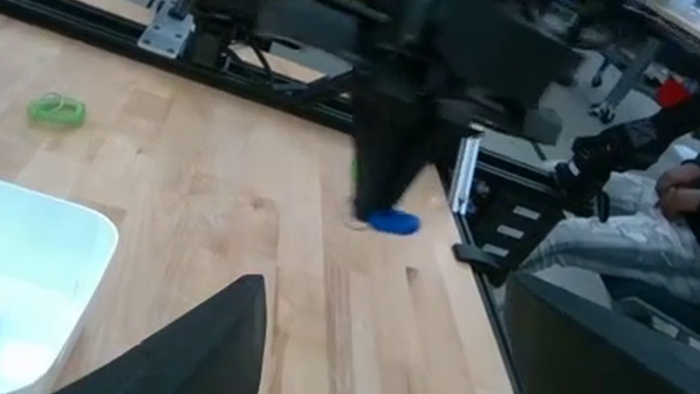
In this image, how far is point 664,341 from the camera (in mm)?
76

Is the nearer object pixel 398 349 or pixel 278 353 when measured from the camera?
pixel 278 353

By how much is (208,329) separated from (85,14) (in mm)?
711

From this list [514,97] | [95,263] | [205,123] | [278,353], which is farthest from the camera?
[205,123]

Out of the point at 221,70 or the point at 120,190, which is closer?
the point at 120,190

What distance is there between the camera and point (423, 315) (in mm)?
517

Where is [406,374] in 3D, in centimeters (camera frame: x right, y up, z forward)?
(4.6, -14.8, 44.9)

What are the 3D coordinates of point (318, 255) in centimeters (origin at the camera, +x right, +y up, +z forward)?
(-3.1, -5.6, 52.1)

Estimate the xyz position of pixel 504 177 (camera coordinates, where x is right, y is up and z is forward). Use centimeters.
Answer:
(23.0, 3.0, 81.3)

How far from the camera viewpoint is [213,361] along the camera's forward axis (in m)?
0.074

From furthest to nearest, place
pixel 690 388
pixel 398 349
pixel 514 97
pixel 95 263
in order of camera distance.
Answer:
pixel 398 349 → pixel 95 263 → pixel 514 97 → pixel 690 388

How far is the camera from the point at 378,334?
1.548 ft

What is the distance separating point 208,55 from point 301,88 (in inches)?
5.07

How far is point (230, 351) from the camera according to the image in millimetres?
81

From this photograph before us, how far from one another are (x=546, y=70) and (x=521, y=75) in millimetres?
12

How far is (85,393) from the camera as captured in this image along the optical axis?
0.061 m

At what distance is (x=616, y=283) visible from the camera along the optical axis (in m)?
1.447

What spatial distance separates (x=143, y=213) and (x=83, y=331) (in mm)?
135

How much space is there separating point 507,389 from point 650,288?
1.135 metres

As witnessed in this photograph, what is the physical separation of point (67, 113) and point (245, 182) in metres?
0.187

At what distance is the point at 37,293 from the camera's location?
1.166 ft

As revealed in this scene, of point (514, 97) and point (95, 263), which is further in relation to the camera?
point (95, 263)

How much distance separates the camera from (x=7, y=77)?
1.736 feet
